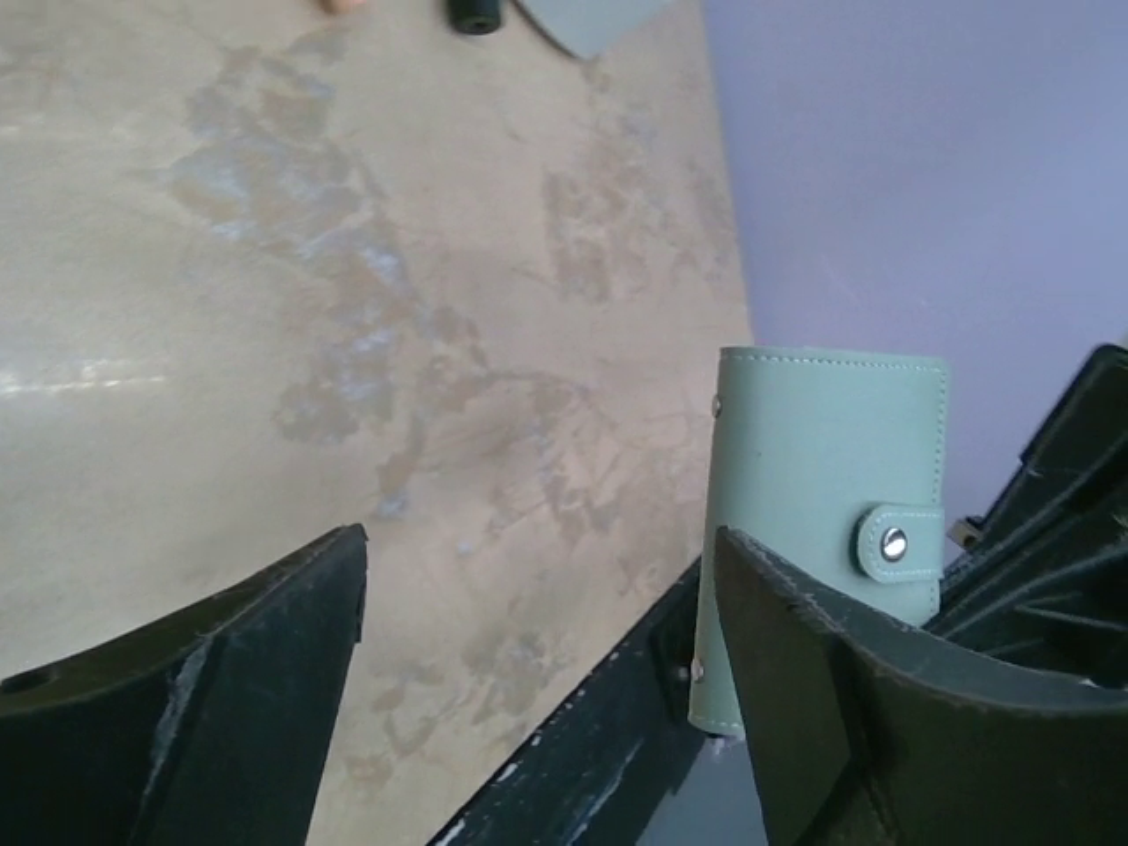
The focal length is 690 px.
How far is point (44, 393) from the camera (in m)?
0.182
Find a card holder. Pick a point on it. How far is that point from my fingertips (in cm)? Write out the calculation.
Where the fingertips would meet: pixel (537, 542), depth ≈ 14.8 cm
Card holder: pixel (829, 436), depth ≈ 18.3 cm
Ahead = object depth - fingertip depth = 18.3 - 14.8 = 3.5 cm
Right of the fingertips ≈ 7.6 cm
Down from the fingertips ≈ -2.2 cm
Total distance = √(ahead² + right² + down²) = √(3.5² + 7.6² + (-2.2)²) = 8.7 cm
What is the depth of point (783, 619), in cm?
10.0
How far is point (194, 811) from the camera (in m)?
0.079
